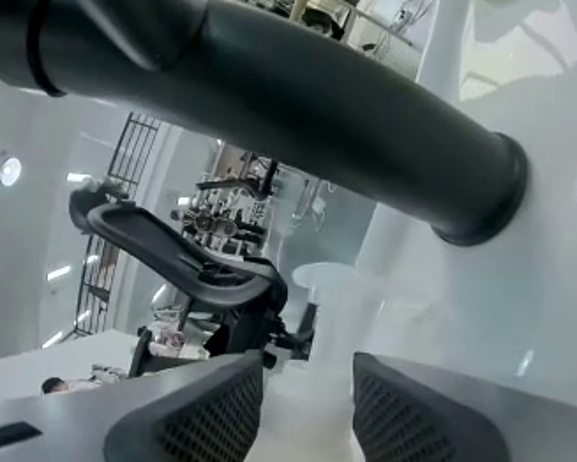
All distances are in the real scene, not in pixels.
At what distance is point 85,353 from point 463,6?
4.372 meters

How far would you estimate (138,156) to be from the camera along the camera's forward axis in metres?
5.385

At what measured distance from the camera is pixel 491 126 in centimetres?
10.6

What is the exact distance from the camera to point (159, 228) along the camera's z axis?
106.4 centimetres

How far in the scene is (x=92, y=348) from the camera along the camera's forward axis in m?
3.125

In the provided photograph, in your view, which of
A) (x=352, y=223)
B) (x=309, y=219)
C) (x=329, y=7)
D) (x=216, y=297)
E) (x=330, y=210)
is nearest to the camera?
(x=216, y=297)

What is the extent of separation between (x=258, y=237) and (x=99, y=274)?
3959mm

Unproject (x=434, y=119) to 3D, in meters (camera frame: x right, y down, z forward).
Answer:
(0.047, -0.036, 0.074)

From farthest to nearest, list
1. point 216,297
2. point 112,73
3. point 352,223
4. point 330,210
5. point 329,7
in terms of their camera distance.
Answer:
point 329,7 > point 330,210 > point 352,223 > point 216,297 > point 112,73

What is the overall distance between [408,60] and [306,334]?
156.0cm

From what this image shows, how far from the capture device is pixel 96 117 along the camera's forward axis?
505.7 centimetres

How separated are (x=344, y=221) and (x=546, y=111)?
1.447 meters

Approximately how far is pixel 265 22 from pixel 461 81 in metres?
0.129

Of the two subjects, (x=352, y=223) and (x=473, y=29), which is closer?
(x=473, y=29)

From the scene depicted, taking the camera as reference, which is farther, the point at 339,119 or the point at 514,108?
the point at 514,108

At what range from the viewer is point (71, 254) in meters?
5.299

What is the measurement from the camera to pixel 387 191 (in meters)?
0.088

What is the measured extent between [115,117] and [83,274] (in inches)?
141.65

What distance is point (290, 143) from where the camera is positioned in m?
0.080

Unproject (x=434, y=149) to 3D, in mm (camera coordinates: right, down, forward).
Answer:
(46, -26, 75)

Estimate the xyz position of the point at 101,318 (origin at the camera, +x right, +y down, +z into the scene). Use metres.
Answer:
(-4.237, 1.973, 5.270)

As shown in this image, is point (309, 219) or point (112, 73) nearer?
point (112, 73)

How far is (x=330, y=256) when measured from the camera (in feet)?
5.091
